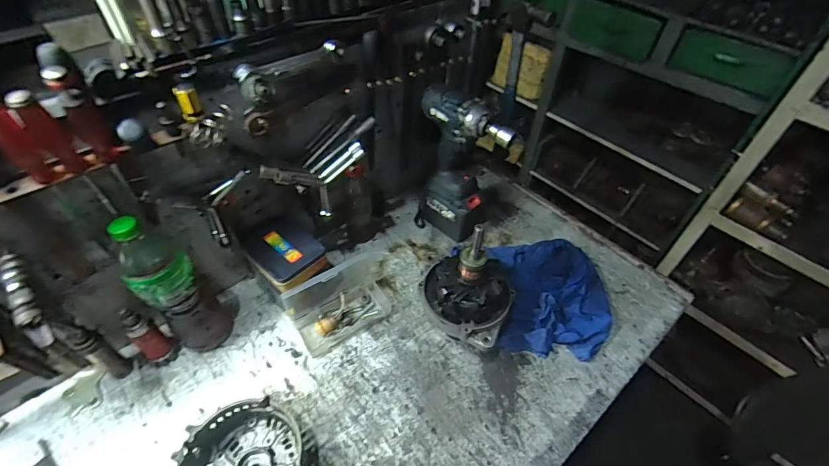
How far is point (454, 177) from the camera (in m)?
0.715
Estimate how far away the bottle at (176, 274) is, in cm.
58.5
